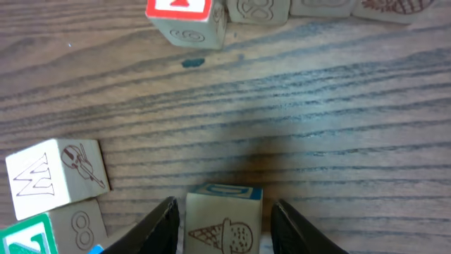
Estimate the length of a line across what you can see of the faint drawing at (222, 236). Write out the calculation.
Actual size ≈ 2.4 cm
Edges: (189, 236), (252, 236)
Size in pixels = 252 − 189 = 63 px
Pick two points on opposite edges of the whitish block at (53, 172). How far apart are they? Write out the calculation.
Actual size ≈ 3.1 cm
Edges: (44, 141), (64, 204)
Size in pixels = √((64 − 44)² + (204 − 141)²) = 66 px
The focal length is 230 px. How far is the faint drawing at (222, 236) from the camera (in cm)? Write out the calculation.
Distance = focal length × actual size ÷ size in pixels = 230 × 2.4 ÷ 63 = 8.8 cm
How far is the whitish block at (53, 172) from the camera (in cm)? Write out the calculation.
Distance = focal length × actual size ÷ size in pixels = 230 × 3.1 ÷ 66 = 10.8 cm
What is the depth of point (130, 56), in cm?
13.6
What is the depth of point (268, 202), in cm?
11.4
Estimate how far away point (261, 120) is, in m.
0.118
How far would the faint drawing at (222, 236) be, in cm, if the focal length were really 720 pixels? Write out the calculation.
Distance = focal length × actual size ÷ size in pixels = 720 × 2.4 ÷ 63 = 27.4 cm
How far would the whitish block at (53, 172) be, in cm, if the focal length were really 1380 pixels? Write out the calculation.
Distance = focal length × actual size ÷ size in pixels = 1380 × 3.1 ÷ 66 = 64.8 cm
